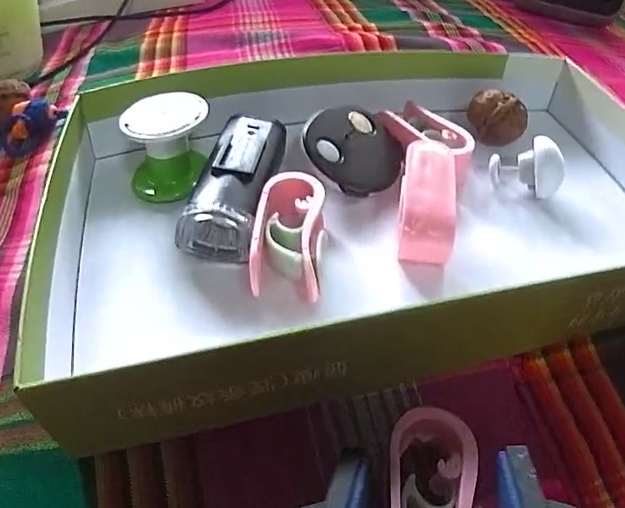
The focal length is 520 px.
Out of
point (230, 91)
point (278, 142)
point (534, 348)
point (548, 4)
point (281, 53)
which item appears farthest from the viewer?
point (548, 4)

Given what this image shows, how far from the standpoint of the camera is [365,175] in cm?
19.2

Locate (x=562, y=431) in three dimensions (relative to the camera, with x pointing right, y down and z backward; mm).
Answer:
(72, 51, -132)

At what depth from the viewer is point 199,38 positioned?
318mm

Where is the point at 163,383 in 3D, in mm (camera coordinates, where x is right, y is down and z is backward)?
(-35, 28, -113)

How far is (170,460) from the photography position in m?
0.129

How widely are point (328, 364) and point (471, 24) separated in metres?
0.342

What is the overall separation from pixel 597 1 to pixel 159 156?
414 millimetres

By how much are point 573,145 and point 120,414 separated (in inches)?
9.34

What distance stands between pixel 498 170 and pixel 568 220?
0.036m

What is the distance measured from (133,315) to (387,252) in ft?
0.291

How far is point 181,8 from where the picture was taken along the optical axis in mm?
387

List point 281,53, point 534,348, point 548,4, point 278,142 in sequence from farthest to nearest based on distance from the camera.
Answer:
point 548,4 → point 281,53 → point 278,142 → point 534,348

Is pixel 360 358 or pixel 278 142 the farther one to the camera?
pixel 278 142

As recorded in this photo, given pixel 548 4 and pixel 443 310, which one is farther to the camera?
pixel 548 4

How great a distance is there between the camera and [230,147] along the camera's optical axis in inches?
7.42

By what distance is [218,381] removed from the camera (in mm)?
117

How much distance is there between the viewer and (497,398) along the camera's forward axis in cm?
14.1

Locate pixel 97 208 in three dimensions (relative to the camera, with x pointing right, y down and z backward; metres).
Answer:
(-0.088, -0.020, -0.200)

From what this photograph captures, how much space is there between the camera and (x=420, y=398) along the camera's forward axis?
0.142 meters

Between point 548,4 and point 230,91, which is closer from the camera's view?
point 230,91

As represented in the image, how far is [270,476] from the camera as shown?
12.7 centimetres

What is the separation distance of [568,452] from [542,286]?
1.98 inches
